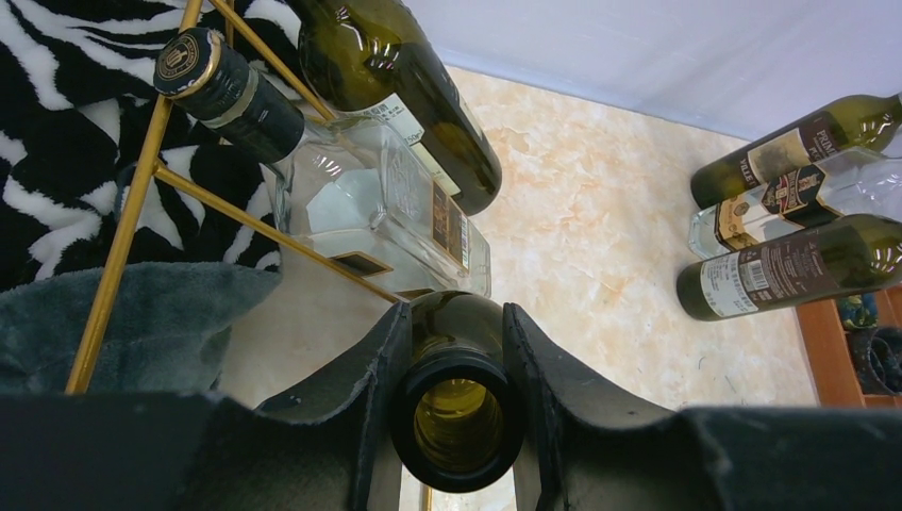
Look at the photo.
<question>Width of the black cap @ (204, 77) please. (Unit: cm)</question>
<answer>2.7</answer>
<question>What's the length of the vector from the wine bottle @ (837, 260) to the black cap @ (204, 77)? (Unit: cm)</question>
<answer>50.8</answer>
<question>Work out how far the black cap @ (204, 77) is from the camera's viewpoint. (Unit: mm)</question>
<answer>154</answer>
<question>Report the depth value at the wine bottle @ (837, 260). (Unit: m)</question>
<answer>0.414</answer>
